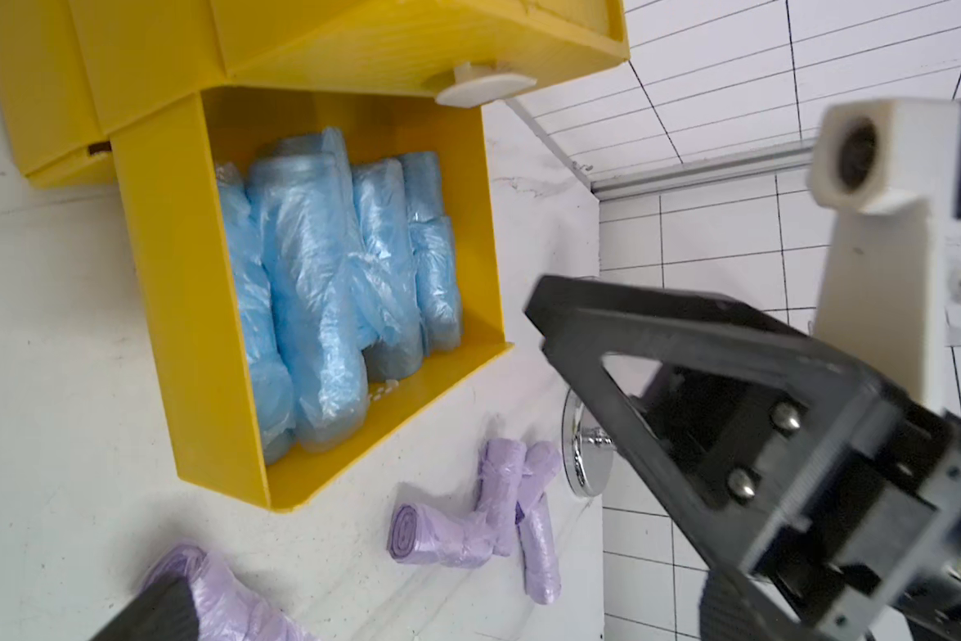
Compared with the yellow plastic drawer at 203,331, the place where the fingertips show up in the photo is lower.
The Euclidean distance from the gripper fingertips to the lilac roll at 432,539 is 35.2 centimetres.
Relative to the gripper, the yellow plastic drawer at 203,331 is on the left.
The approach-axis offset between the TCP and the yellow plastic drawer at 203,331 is 9.9 centimetres.
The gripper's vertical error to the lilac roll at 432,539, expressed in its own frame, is 26.8 centimetres down.
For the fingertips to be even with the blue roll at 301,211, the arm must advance 13.8 centimetres.
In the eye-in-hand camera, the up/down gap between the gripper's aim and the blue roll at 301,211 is 1.3 centimetres up.
